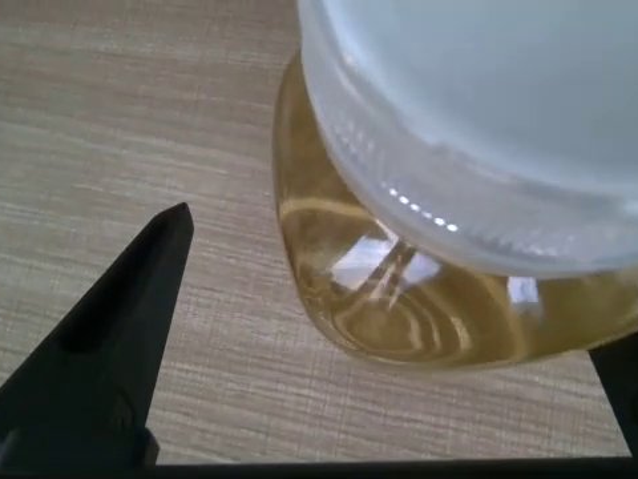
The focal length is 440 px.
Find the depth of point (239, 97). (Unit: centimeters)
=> 23 centimeters.
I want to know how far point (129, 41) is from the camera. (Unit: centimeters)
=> 25 centimeters.
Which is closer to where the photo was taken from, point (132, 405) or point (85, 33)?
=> Point (132, 405).
